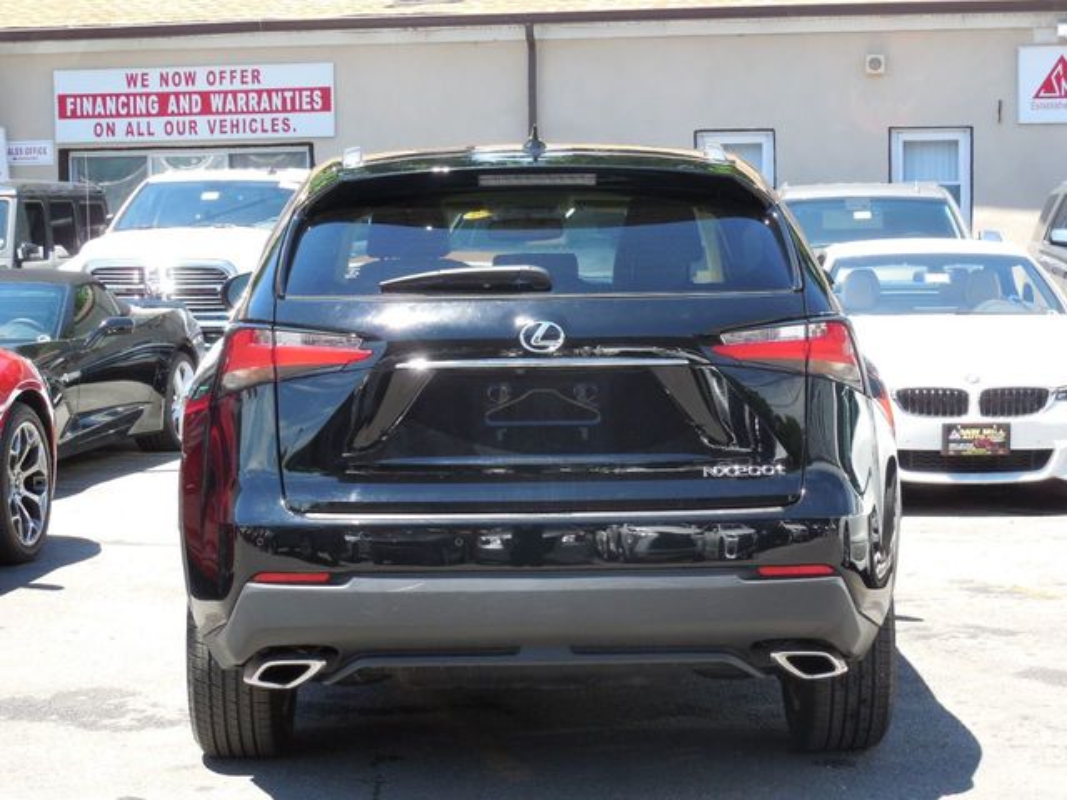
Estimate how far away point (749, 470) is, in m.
4.666
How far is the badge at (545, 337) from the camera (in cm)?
469.0
